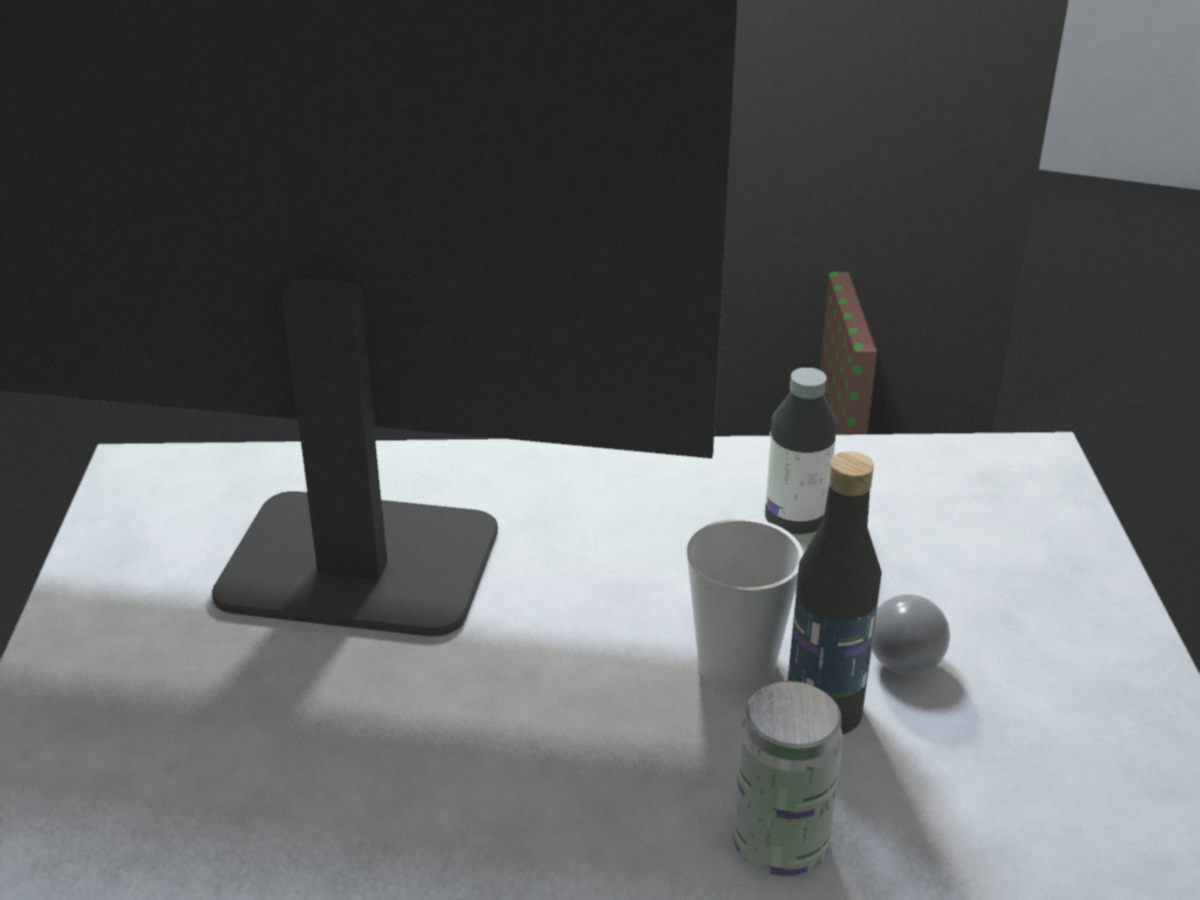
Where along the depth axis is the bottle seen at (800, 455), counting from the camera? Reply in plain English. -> Roughly 1305 mm.
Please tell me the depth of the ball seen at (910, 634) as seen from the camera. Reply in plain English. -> Looks like 1159 mm.
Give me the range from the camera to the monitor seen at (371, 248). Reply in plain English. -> 1134 mm.
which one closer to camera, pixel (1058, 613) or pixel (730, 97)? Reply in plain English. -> Pixel (730, 97) is the nearer one.
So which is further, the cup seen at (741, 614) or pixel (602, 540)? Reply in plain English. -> It's pixel (602, 540).
